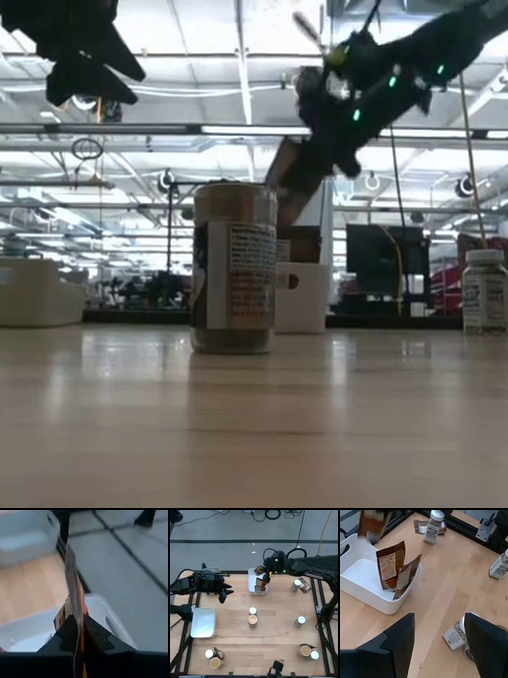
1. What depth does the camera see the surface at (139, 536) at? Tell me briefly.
Estimated at 2.10 m.
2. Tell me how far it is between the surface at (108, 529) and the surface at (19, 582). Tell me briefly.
roughly 2.01 m
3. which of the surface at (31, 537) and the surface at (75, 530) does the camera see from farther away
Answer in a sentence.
That's the surface at (75, 530).
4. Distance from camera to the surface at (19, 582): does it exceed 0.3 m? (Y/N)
Y
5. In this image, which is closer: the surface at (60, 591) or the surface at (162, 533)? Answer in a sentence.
The surface at (60, 591) is closest.
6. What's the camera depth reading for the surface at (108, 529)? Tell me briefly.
Roughly 2.12 m from the viewpoint.
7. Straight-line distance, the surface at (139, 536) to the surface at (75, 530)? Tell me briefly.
approx 0.85 m
